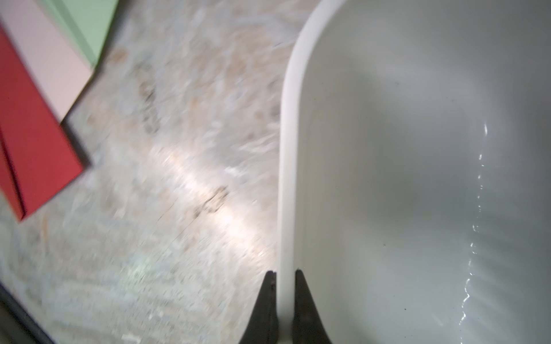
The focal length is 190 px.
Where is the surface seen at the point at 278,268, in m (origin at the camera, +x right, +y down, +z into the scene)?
(-0.001, 0.032, 0.067)

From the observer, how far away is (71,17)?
16.3cm

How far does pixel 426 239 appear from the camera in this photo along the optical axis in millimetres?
131

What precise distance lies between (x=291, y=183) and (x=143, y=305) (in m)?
0.234

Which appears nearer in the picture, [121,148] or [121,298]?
[121,148]

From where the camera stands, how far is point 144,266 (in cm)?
19.2

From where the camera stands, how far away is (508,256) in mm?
121

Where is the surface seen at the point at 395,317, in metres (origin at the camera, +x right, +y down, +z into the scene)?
(0.081, 0.097, 0.136)

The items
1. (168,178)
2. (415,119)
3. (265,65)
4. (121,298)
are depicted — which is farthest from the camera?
(121,298)

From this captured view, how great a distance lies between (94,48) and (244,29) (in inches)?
5.19

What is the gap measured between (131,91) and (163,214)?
10.5cm

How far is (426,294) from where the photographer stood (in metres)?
0.135

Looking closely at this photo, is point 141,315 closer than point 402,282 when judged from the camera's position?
No

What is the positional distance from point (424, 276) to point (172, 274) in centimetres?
21.4

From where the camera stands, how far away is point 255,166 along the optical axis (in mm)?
164

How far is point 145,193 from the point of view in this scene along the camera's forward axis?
0.590ft

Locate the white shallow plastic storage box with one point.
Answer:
(287,133)

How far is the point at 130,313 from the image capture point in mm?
203
